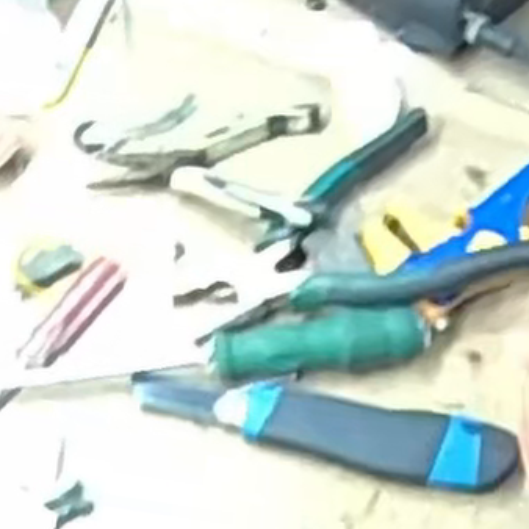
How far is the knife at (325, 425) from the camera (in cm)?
60.6
